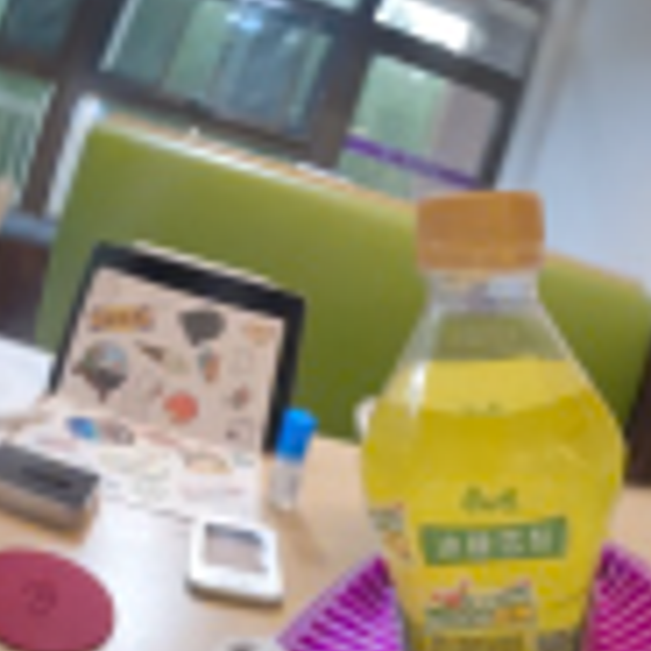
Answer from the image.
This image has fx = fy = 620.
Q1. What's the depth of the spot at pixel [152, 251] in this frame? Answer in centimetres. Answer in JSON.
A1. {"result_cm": 67.5}

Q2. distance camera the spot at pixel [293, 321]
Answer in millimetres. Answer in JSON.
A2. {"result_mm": 666}

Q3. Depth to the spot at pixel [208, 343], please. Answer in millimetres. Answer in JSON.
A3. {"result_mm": 632}

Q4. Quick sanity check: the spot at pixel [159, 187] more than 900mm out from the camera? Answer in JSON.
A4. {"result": true}

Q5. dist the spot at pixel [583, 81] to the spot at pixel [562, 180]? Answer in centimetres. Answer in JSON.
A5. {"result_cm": 51.5}

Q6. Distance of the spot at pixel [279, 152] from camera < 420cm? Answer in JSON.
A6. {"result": true}

